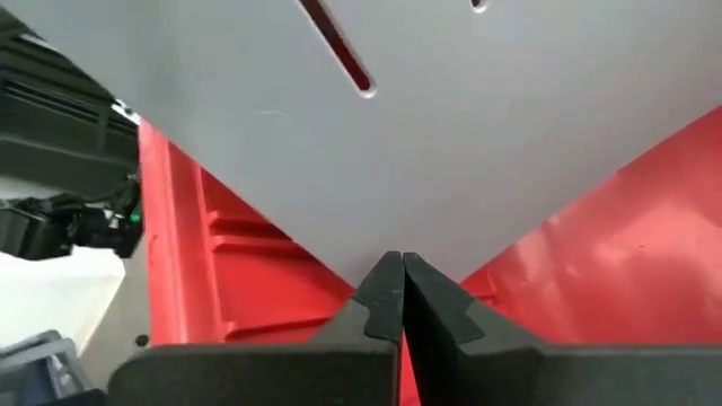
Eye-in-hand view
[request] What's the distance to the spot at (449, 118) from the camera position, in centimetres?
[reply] I'd say 11.7 cm.
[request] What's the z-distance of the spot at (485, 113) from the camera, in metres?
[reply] Its depth is about 0.118 m.
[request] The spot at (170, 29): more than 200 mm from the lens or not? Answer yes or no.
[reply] no
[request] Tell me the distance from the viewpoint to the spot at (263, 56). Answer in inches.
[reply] The spot at (263, 56) sits about 3.8 in away.
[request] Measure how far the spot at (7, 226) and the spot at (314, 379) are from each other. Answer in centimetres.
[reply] approx 61.5 cm
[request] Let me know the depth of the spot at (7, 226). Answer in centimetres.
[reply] Estimated at 45.6 cm.
